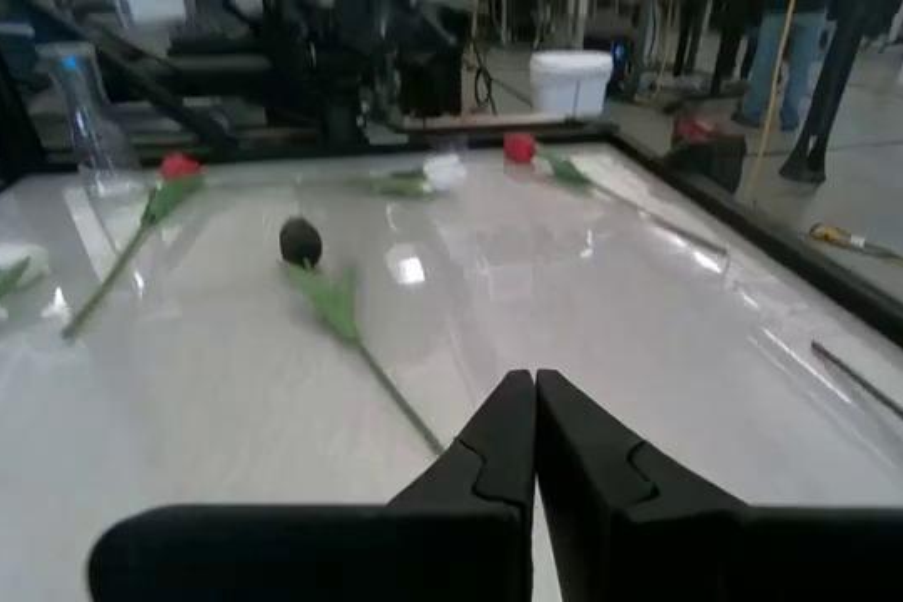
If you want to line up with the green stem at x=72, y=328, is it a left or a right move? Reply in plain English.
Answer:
Going by the photo, left.
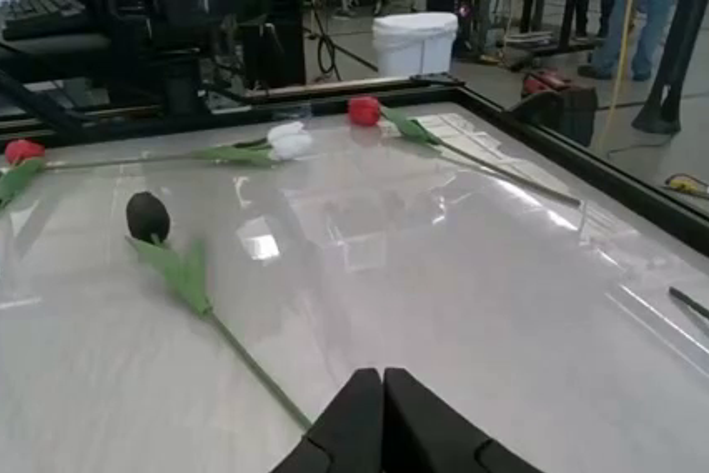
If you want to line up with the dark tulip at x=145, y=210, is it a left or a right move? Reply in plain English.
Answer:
Going by the photo, left.
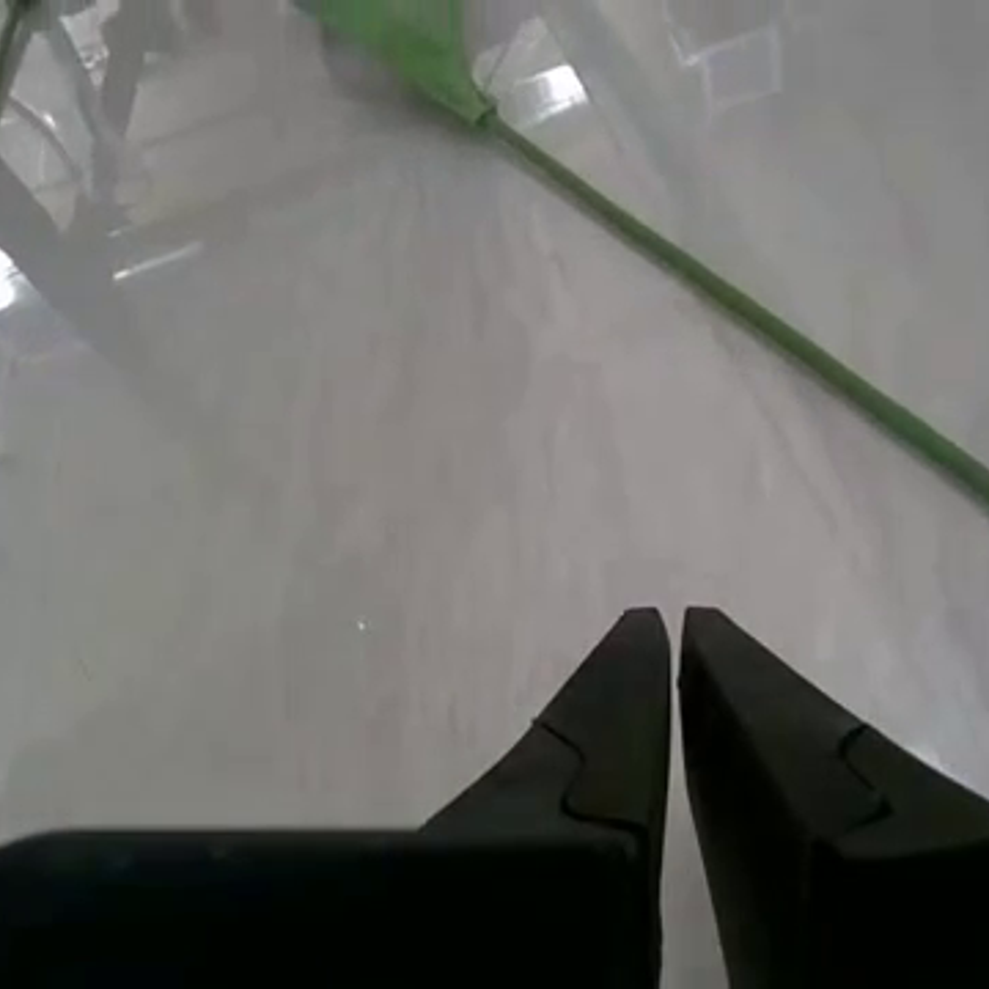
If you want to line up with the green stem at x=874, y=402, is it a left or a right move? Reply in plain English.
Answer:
Going by the photo, right.
